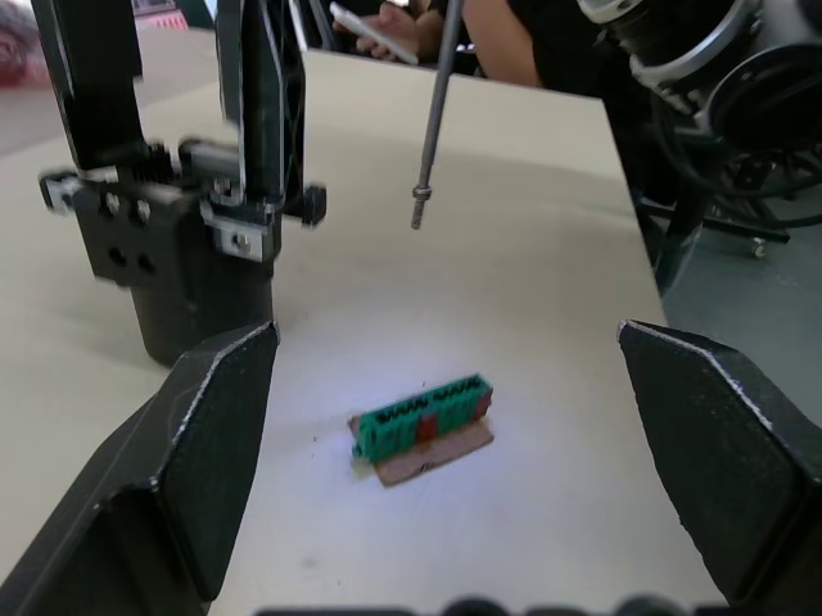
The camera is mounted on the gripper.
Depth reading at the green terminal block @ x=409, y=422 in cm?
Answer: 15.7 centimeters
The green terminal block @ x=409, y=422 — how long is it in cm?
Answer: 4.8 centimeters
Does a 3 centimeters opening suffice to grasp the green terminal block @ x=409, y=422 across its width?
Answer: yes
